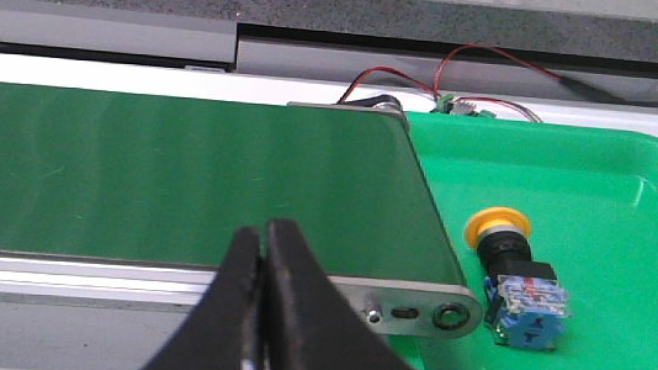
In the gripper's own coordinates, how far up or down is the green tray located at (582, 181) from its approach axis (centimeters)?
Down: 13.8 cm

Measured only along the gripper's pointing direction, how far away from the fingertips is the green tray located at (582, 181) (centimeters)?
29.7 cm

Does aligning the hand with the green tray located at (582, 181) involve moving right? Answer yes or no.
Yes

